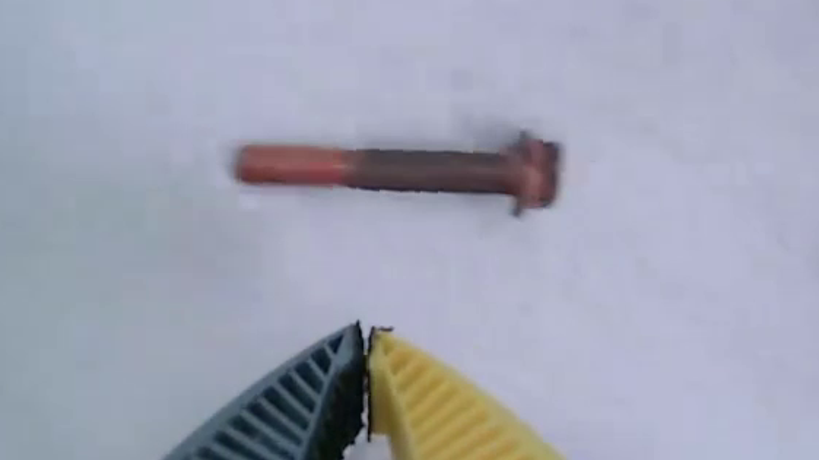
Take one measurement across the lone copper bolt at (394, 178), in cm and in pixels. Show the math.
Real span ~ 7.7 cm
Opposite edges: (258, 185), (559, 171)
Span in pixels = sqrt((559 - 258)**2 + (185 - 171)**2) = 301 px
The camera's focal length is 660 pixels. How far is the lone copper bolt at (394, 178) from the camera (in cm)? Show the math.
Depth = focal length * real span / span in pixels = 660 * 7.7 / 301 = 16.9 cm
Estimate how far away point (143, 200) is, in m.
0.17
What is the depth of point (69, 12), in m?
0.15
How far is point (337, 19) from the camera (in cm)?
15.2
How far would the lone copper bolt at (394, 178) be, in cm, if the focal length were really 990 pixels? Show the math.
Depth = focal length * real span / span in pixels = 990 * 7.7 / 301 = 25.3 cm
